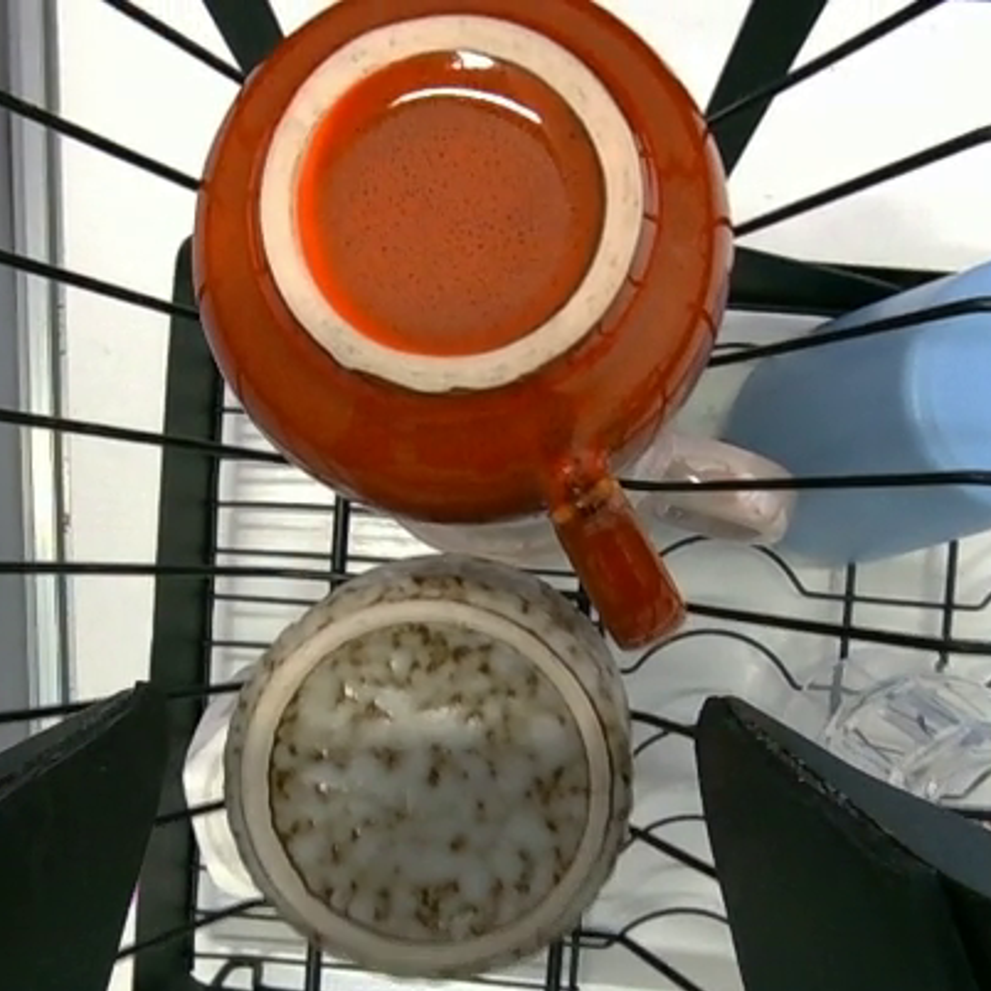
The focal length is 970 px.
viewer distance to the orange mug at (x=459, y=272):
12.8 centimetres
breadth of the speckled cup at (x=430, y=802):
6.4 centimetres
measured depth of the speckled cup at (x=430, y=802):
15.2 centimetres
